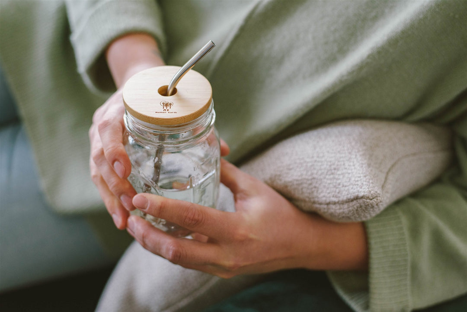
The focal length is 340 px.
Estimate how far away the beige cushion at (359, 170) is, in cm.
39.3
